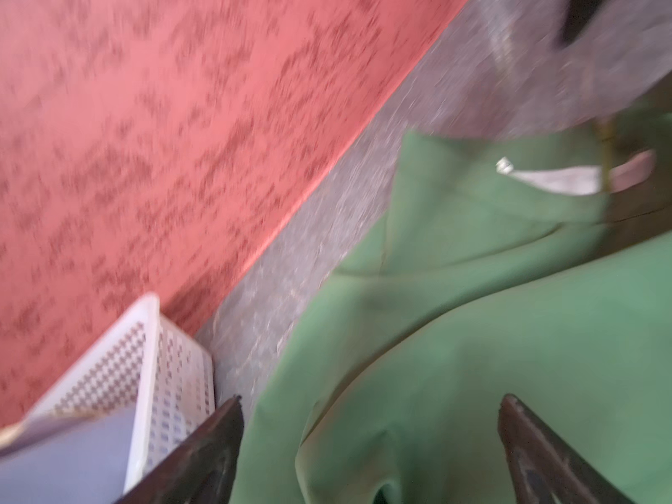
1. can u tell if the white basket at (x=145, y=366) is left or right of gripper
left
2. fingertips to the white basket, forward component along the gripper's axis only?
12.4 cm
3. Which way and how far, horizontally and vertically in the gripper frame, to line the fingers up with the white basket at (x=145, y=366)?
left: 20.6 cm; down: 11.8 cm
